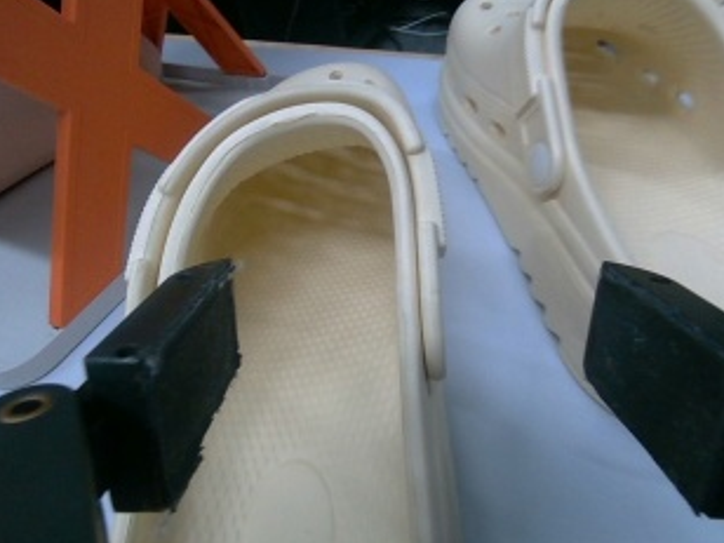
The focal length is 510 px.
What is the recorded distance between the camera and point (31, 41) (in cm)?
17.7

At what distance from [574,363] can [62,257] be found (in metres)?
0.205

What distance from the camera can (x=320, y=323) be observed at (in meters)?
0.183

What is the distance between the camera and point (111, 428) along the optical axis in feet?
0.225

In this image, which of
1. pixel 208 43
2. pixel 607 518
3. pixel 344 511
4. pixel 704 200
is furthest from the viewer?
pixel 208 43

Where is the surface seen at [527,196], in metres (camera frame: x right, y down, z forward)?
(0.066, -0.030, 0.204)

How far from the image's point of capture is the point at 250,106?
143 mm

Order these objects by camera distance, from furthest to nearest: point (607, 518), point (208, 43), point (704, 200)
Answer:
point (208, 43) > point (704, 200) > point (607, 518)

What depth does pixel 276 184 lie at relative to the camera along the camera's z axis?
0.810ft

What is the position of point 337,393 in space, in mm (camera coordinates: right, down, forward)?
(-8, 38, 159)

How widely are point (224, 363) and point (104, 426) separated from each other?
28 millimetres

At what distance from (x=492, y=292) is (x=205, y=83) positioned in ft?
0.939

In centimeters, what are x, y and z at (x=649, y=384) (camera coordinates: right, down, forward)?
(4.7, 1.8, 8.3)

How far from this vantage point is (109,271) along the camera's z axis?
23.2cm

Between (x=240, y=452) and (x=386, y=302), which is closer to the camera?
(x=240, y=452)

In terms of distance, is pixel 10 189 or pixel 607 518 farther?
pixel 10 189

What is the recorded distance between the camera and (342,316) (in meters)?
0.183

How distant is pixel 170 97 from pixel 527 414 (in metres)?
0.205

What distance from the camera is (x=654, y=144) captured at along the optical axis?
0.230 metres

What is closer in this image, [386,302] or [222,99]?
[386,302]

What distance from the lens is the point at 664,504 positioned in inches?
6.09

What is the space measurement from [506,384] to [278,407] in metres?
0.085

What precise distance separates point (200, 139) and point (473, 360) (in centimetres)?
12.6
